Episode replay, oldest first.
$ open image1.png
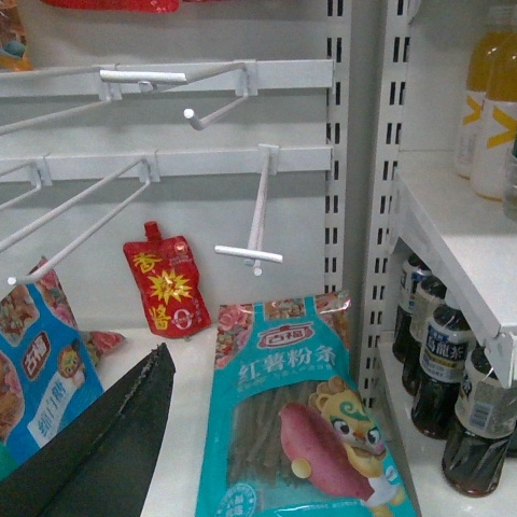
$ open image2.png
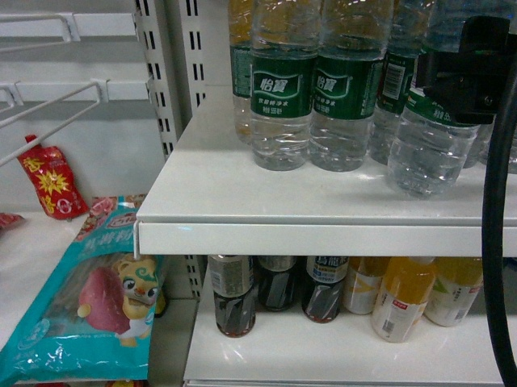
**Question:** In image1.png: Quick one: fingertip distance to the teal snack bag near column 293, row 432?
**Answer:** 37cm

